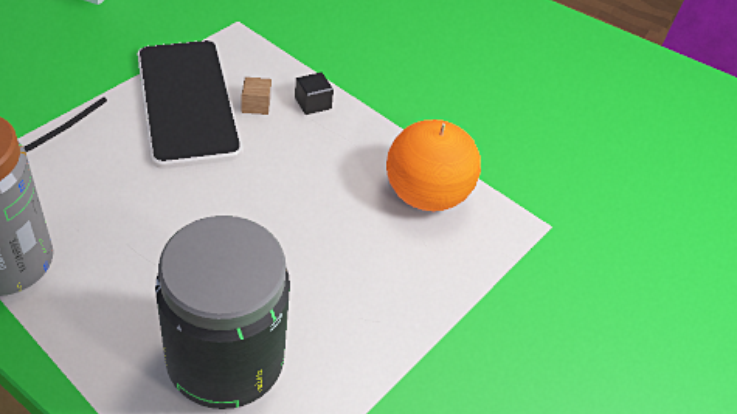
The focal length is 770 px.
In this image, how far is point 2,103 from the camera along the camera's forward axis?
0.623 metres

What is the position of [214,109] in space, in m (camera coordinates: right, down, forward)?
(-0.130, -0.083, 0.636)

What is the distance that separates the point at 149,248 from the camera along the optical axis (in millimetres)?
544

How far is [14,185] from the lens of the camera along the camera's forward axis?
1.448 ft

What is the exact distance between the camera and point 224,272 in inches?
16.33

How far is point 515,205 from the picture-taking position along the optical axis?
0.617 m

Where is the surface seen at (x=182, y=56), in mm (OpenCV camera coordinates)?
(-169, -137, 676)

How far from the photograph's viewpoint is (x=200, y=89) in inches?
25.61

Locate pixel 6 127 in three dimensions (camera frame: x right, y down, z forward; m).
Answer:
(-0.219, -0.048, 0.442)

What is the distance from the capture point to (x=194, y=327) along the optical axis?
1.341ft

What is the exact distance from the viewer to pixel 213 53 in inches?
26.93

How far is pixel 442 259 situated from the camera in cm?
57.2
